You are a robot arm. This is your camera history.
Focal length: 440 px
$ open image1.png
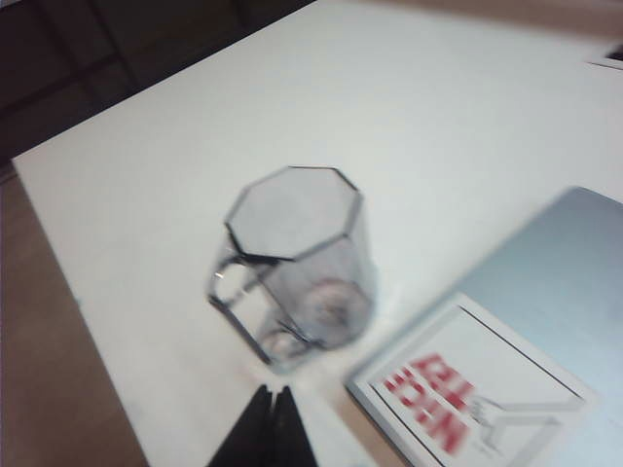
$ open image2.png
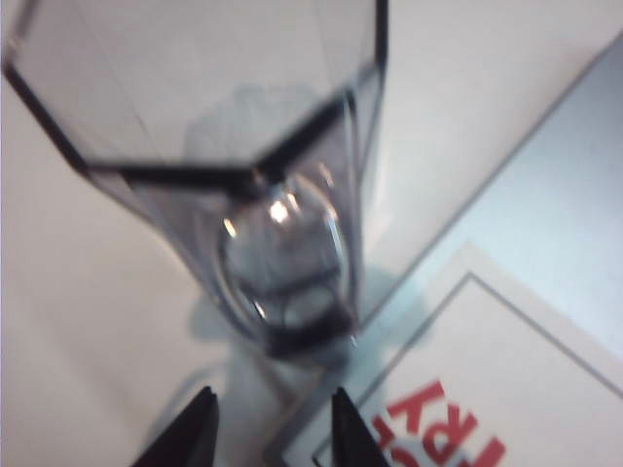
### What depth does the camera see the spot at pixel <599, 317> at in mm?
140

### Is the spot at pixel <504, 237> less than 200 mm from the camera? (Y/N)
Y

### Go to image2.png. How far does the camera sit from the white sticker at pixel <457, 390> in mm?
136

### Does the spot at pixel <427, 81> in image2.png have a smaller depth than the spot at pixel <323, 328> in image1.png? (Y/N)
Y

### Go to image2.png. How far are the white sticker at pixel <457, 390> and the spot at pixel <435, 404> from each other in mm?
8

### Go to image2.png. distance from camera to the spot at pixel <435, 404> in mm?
135

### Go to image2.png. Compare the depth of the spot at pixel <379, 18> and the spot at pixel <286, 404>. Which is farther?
spot at pixel <379, 18>

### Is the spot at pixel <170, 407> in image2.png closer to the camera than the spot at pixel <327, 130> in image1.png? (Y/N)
Y

